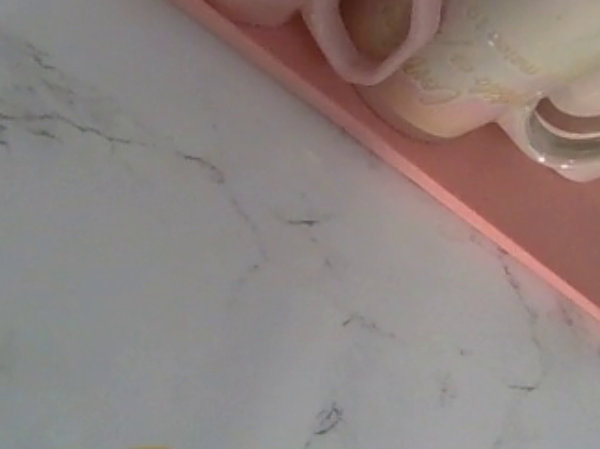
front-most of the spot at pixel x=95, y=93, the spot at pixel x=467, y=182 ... The spot at pixel x=95, y=93.
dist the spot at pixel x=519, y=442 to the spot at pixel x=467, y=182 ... 11.5 cm.
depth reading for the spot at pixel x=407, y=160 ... 28.6 cm.
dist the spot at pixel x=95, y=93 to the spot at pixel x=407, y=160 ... 11.8 cm.
